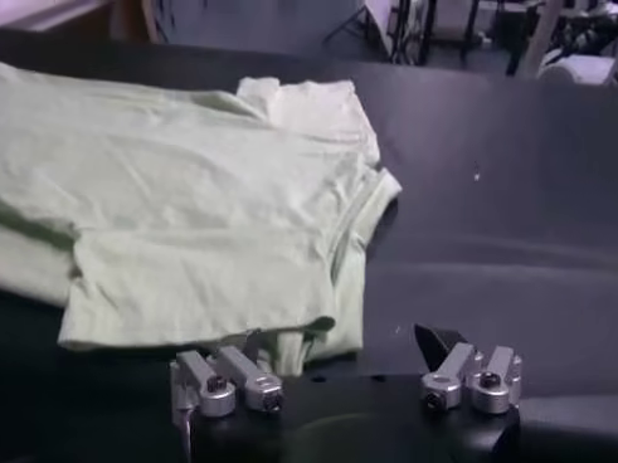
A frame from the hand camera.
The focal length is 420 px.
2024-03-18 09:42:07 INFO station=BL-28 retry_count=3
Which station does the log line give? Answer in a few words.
BL-28
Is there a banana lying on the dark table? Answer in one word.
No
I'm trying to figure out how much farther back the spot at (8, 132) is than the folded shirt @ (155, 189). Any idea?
Roughly 6.4 cm.
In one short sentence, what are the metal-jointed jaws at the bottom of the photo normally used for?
They are used for gripping and holding objects.
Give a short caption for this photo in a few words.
Pale green garment on a dark table
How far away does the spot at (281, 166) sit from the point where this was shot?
Roughly 42.3 cm.
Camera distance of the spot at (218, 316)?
Roughly 27.6 cm.
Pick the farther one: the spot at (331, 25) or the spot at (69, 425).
The spot at (331, 25).
